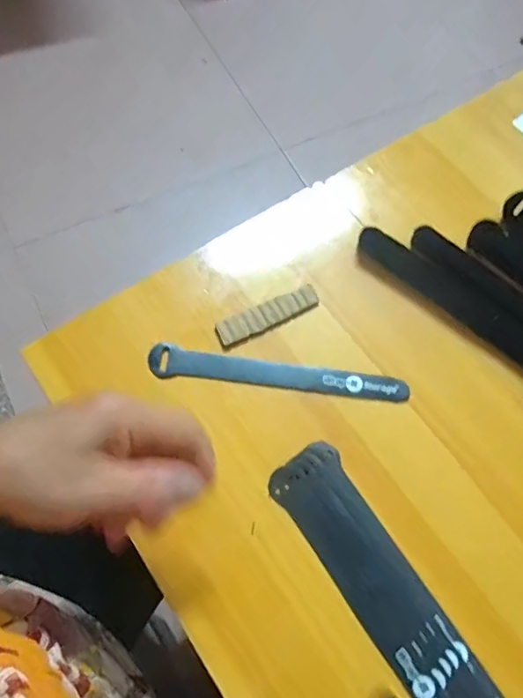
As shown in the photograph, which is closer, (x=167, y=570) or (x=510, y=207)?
(x=167, y=570)

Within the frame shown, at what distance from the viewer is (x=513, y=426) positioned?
0.39 m

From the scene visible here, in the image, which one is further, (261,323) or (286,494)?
(261,323)

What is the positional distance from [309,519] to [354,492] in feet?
0.12

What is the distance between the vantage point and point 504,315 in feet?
1.38

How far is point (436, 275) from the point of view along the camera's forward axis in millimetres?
437

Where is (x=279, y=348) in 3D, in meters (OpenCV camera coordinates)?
(0.014, 0.000, 0.407)

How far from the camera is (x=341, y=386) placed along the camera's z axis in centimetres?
39.0

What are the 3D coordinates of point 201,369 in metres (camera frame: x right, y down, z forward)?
(-0.047, 0.016, 0.392)

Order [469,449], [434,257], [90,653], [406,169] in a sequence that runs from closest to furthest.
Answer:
[90,653], [469,449], [434,257], [406,169]

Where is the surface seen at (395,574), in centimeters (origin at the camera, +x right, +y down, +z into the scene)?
(8.9, 15.0, 33.8)

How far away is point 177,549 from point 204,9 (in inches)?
68.59

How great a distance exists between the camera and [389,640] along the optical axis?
323 millimetres

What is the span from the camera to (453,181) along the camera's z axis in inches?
19.13

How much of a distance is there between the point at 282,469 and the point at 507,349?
0.703 feet

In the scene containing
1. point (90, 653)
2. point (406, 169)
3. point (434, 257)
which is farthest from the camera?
point (406, 169)

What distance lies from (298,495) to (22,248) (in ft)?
2.98

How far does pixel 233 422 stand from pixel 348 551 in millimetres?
119

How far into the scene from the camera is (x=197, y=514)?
344 mm

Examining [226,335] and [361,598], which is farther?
[226,335]

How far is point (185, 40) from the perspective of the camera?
1623mm

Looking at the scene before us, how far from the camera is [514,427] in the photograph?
15.23 inches

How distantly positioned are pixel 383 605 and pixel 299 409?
142 millimetres
